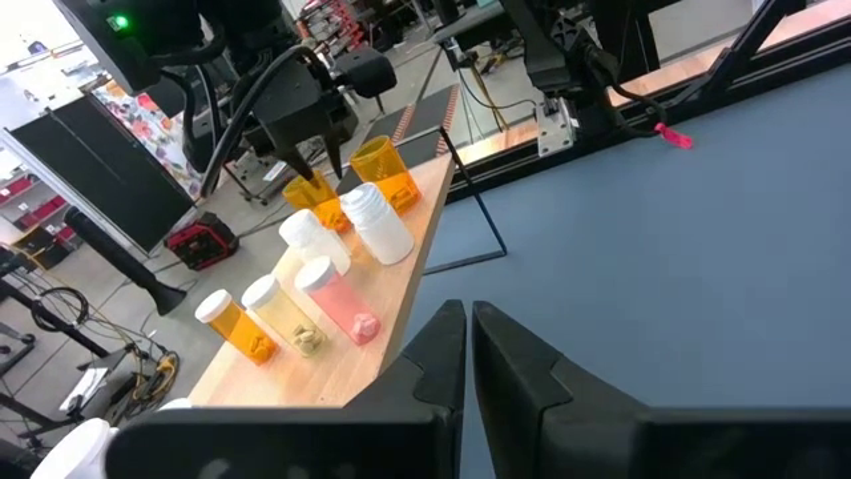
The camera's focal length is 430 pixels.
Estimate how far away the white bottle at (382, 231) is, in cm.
33.3
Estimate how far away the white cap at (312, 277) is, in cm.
25.0
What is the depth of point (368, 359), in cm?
27.6
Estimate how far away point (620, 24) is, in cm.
84.7
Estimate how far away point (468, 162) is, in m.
0.727
